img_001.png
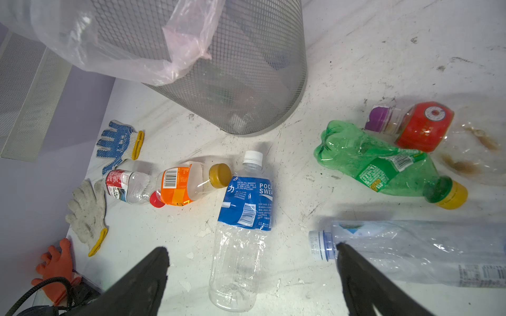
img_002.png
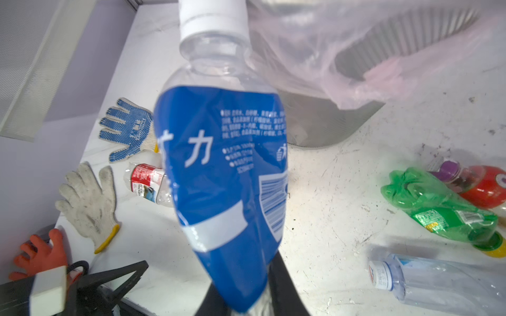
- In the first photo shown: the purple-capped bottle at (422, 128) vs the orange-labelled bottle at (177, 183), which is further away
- the orange-labelled bottle
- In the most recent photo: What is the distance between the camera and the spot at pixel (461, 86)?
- about 305 mm
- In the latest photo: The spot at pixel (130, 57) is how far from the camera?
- about 524 mm
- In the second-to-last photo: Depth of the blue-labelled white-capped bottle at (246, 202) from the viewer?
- about 259 mm
